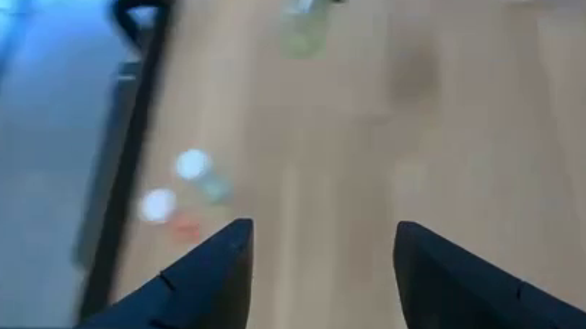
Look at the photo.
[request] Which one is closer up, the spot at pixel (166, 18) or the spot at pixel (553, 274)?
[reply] The spot at pixel (553, 274).
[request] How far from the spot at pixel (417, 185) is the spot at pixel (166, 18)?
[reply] 35.1 centimeters.
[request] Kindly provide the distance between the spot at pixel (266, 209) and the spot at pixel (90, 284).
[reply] 17.1 centimeters.
